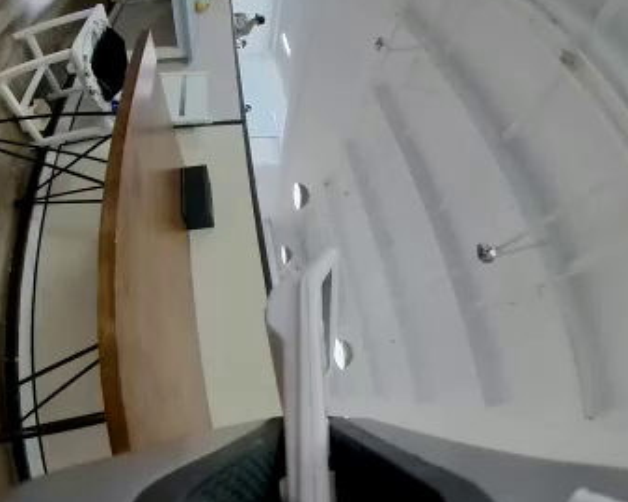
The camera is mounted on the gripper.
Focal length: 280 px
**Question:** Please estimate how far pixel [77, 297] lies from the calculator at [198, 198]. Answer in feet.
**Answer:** 1.9 feet

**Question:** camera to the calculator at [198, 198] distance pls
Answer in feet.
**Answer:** 3.1 feet

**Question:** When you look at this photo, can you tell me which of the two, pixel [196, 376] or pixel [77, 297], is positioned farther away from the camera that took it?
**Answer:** pixel [77, 297]

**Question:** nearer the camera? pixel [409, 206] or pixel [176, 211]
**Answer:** pixel [176, 211]

